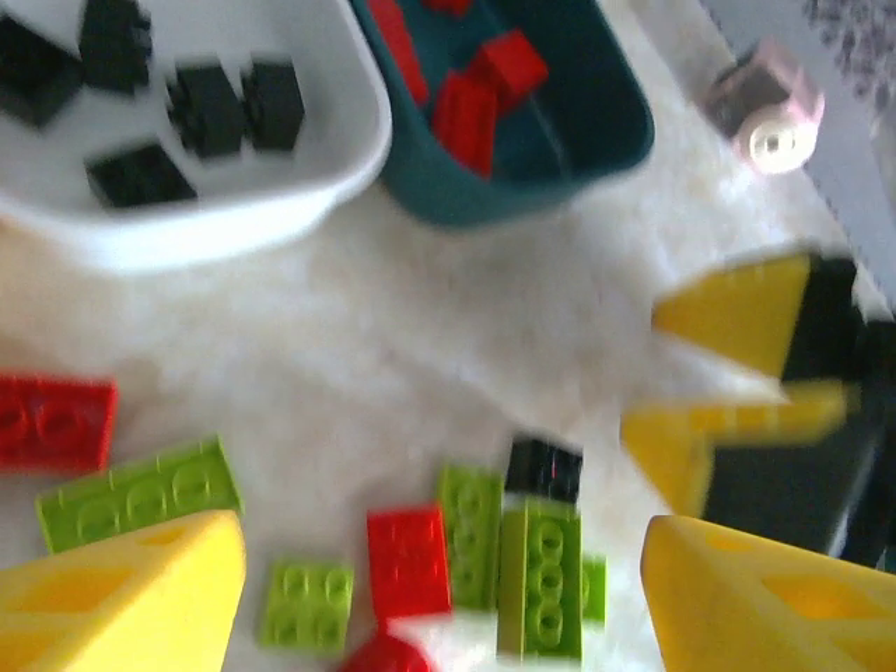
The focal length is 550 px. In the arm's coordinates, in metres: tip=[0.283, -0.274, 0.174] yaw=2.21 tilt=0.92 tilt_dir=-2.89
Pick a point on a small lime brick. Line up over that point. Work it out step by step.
Small lime brick: pixel (310, 595)
Where the gripper would land: (269, 549)
Offset right in the image ~ 0.013 m
Offset up in the image ~ -0.017 m
Image right, in the arm's axes = (cos(yaw), sin(yaw)) = (cos(2.21), sin(2.21)) = (-0.597, 0.803)
Image up, in the arm's axes = (-sin(yaw), cos(yaw)) = (-0.803, -0.597)
Move = offset right * image right + offset up * image up = 0.013 * (-0.597, 0.803) + (-0.017) * (-0.803, -0.597) = (0.006, 0.021) m
Target = tip + move = (0.283, -0.274) + (0.006, 0.021) = (0.289, -0.253) m
Length of the move = sqrt(0.006**2 + 0.021**2) = 0.022 m
Lined up to begin with (within 0.02 m)? 0.022 >= 0.02, so no
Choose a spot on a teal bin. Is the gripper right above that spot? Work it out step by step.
Teal bin: pixel (583, 129)
Where the gripper would land: (269, 549)
Offset right in the image ~ 0.163 m
Offset up in the image ~ 0.256 m
Image right, in the arm's axes = (cos(yaw), sin(yaw)) = (cos(2.21), sin(2.21)) = (-0.597, 0.803)
Image up, in the arm's axes = (-sin(yaw), cos(yaw)) = (-0.803, -0.597)
Move = offset right * image right + offset up * image up = 0.163 * (-0.597, 0.803) + 0.256 * (-0.803, -0.597) = (-0.303, -0.022) m
Target = tip + move = (0.283, -0.274) + (-0.303, -0.022) = (-0.020, -0.296) m
Length of the move = sqrt((-0.303)**2 + (-0.022)**2) = 0.304 m
Lined up (within 0.02 m)? 0.304 >= 0.02, so no
